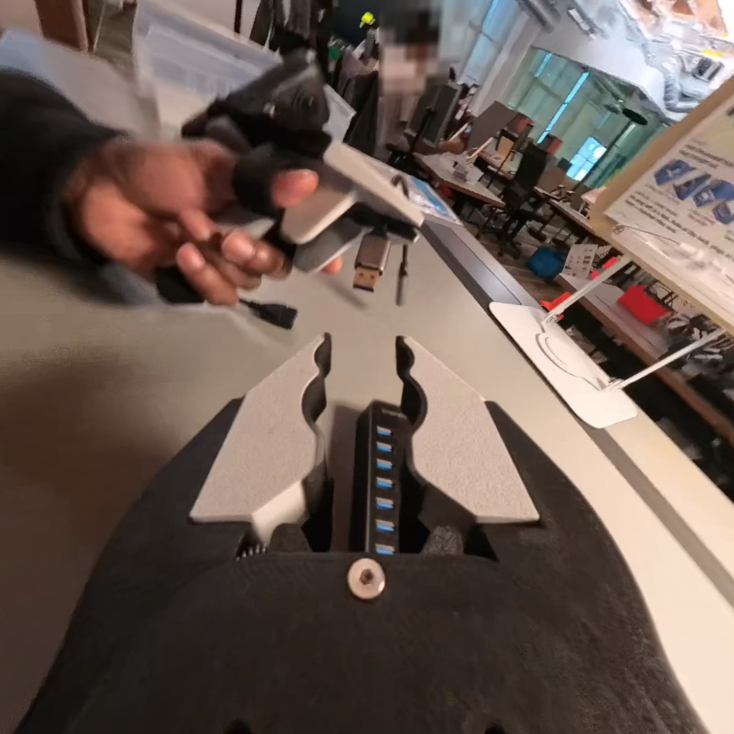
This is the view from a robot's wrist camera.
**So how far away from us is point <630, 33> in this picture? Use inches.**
190.3 inches.

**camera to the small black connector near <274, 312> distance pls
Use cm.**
26.0 centimeters.

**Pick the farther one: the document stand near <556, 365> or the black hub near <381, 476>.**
The document stand.

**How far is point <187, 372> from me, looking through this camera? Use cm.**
20.5 centimeters.

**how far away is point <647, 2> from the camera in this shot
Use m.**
4.204 meters.

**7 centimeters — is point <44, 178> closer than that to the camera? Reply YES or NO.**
NO.

